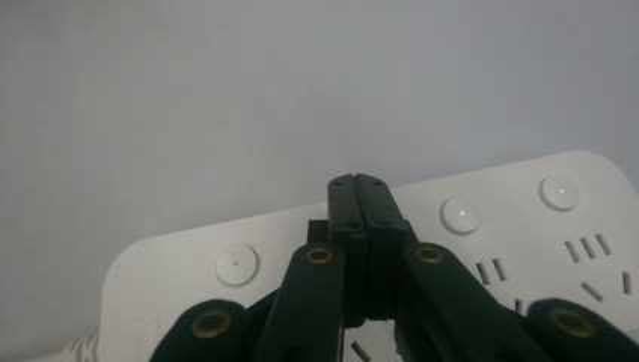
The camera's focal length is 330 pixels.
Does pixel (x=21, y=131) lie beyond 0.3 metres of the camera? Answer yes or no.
no
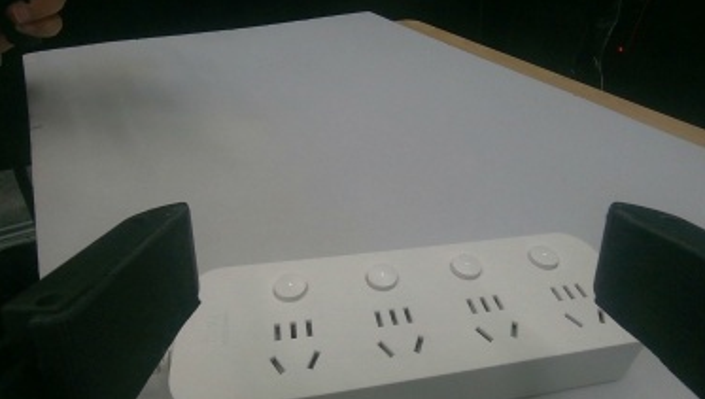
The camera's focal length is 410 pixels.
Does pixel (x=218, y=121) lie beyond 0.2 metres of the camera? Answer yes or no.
yes
